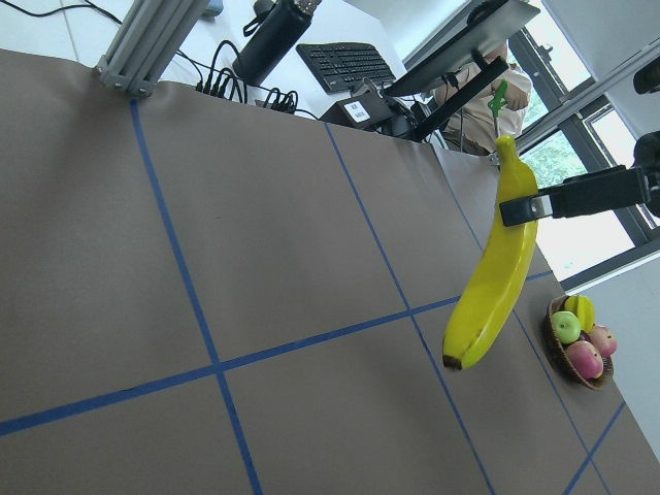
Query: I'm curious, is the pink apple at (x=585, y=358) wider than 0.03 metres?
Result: Yes
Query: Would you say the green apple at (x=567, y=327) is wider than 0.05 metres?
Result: Yes
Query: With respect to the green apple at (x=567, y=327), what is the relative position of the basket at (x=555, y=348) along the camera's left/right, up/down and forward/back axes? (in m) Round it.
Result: left 0.03 / down 0.05 / forward 0.00
